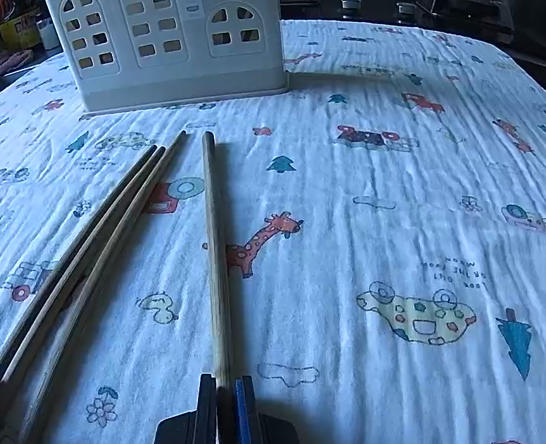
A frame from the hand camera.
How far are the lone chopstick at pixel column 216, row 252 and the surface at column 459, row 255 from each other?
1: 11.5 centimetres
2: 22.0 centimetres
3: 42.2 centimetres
1: 11.5 centimetres
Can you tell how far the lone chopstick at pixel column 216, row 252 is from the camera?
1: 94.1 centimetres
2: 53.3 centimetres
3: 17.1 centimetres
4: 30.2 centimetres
3: 17.1 centimetres
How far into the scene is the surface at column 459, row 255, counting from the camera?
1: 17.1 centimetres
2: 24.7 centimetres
1: 17.1 centimetres
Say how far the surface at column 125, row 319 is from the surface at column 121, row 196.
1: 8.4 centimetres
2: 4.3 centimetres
1: 8.4 centimetres
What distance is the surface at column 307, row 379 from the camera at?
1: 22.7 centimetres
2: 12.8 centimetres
2: 12.8 centimetres
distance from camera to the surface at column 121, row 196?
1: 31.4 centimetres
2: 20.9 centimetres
2: 20.9 centimetres
